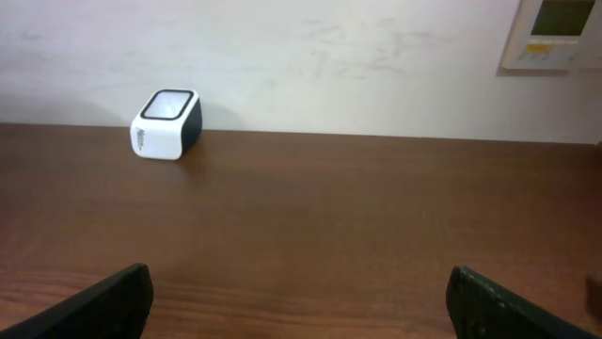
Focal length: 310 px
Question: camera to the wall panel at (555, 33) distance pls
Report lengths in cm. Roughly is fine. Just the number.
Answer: 50

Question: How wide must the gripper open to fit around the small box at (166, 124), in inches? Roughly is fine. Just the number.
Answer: 5

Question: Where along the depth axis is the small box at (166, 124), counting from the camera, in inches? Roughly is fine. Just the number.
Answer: 20

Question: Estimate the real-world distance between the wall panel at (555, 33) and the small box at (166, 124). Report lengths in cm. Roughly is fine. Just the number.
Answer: 66

